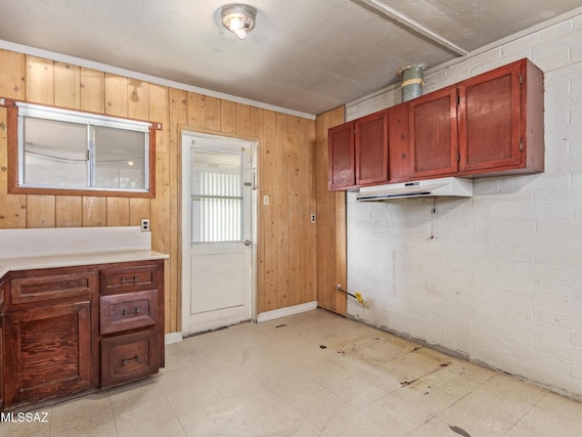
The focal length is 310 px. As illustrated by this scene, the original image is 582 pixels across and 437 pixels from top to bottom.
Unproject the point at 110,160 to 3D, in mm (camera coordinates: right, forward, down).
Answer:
(-1654, 2828, -536)

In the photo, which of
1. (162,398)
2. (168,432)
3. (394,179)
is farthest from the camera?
(394,179)

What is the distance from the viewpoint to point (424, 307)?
9.92 ft

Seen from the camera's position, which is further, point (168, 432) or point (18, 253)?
point (18, 253)

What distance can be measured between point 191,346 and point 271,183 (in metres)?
2.02

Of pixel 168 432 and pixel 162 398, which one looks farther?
pixel 162 398

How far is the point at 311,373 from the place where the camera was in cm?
251

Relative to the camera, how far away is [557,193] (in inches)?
86.4

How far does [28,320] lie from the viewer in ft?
6.45

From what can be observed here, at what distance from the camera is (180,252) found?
3223 mm

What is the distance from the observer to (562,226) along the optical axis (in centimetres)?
218

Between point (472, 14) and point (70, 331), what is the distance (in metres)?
3.50

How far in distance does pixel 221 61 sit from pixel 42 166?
1.74 meters

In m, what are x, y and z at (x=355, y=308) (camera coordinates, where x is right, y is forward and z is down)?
(0.78, 3.76, 1.09)

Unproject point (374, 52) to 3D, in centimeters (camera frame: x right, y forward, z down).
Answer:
(70, 262, -140)

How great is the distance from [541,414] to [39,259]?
11.6 ft

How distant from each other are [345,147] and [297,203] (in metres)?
1.09

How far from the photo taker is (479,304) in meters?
2.62

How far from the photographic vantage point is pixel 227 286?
11.7ft

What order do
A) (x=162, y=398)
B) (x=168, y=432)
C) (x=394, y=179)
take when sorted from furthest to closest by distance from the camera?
1. (x=394, y=179)
2. (x=162, y=398)
3. (x=168, y=432)

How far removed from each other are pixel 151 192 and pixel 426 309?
114 inches

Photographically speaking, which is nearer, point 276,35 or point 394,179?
point 276,35

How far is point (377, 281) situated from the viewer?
350 centimetres
